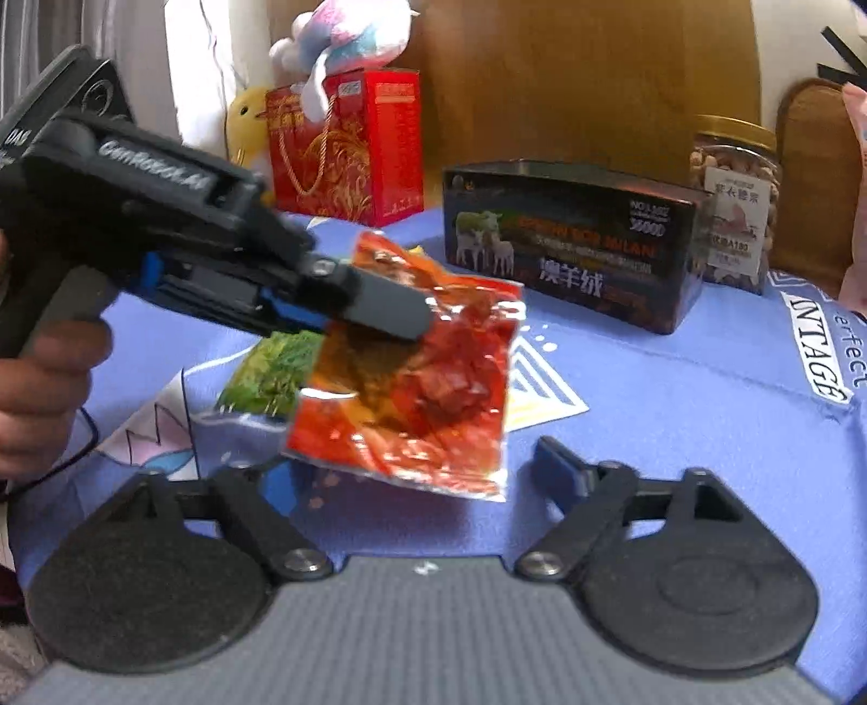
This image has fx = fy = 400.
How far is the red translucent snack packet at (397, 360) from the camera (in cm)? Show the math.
True span ≈ 6.1 cm
Edge pixels: (323, 343), (507, 387)
Span in pixels = √((507 − 323)² + (387 − 343)²) = 189 px
Depth = focal length × true span ÷ span in pixels = 400 × 6.1 ÷ 189 = 12.9 cm
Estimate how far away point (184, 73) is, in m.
0.569
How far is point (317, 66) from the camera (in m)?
0.364
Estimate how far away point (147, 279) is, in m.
0.123
